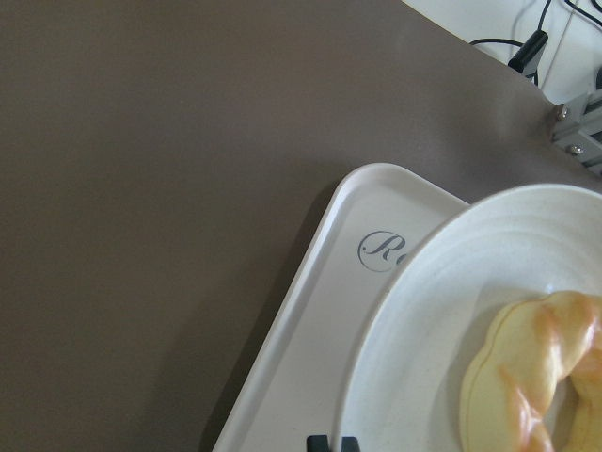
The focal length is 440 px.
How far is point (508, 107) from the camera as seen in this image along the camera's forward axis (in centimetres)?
30.4

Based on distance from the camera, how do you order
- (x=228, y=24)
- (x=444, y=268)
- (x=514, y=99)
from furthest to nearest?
(x=514, y=99)
(x=228, y=24)
(x=444, y=268)

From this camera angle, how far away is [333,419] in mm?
241

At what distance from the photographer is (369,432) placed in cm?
17.0

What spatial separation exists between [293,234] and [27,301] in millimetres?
140

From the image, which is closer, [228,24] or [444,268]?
[444,268]

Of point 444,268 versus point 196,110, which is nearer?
point 444,268

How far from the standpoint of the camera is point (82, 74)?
0.782 feet

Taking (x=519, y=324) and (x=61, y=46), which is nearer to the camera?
(x=519, y=324)

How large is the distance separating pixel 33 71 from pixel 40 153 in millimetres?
46

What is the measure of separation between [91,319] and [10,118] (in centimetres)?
11.3

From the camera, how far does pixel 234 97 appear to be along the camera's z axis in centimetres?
25.8

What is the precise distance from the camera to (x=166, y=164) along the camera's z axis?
24.3 centimetres

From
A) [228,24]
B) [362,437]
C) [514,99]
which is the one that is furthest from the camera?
[514,99]

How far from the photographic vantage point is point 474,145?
0.293m

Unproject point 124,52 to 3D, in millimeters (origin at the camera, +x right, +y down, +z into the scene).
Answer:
(-99, -99, 246)

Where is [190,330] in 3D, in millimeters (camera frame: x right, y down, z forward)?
(-59, 54, 232)

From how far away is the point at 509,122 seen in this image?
302 mm

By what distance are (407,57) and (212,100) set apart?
13.4cm

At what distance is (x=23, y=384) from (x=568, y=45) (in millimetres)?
622

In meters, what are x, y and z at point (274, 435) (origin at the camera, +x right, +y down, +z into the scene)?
(-0.014, 0.110, 0.232)

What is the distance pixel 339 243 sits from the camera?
25.7 cm

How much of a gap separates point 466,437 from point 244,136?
0.189m
